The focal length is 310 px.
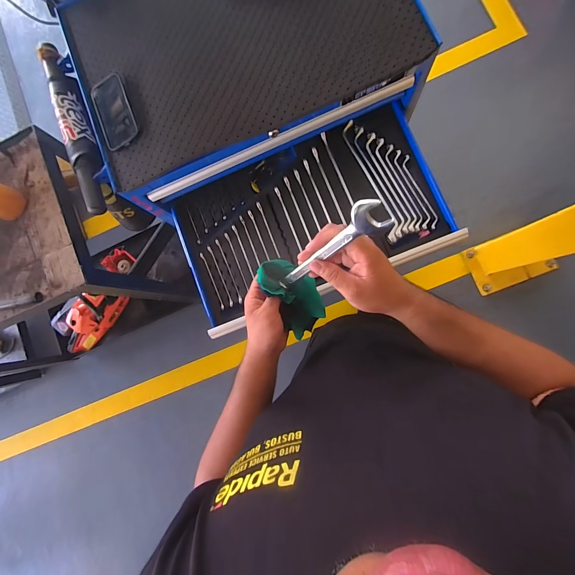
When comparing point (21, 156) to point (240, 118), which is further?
point (21, 156)

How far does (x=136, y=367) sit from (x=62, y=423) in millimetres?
498

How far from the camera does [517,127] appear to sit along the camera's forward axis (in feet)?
5.168

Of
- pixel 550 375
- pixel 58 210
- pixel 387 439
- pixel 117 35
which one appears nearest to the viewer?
pixel 387 439

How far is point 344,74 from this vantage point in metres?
0.574

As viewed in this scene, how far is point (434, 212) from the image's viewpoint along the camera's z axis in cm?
68.4

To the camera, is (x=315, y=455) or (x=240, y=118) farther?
(x=240, y=118)

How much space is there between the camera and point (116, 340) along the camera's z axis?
160.3cm

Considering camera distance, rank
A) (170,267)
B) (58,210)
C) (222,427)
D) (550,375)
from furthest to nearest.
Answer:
1. (170,267)
2. (58,210)
3. (222,427)
4. (550,375)

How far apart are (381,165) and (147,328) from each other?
4.511ft

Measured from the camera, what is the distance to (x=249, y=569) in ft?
0.679

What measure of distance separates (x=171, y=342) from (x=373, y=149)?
1337 mm

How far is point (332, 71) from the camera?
0.577 metres

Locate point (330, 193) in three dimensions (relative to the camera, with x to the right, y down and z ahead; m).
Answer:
(0.101, -0.220, 0.715)

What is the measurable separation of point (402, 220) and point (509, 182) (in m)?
1.439

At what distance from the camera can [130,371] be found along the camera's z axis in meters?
1.677

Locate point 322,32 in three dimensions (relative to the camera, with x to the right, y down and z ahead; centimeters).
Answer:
(6.6, -48.9, 58.5)

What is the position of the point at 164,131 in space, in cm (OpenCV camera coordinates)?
(-23.7, -30.1, 59.0)

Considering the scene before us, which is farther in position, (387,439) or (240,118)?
(240,118)

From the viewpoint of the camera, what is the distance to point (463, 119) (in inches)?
70.60

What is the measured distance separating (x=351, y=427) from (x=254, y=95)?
0.601 meters

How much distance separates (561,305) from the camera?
4.290ft

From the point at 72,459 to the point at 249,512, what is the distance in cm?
198.6
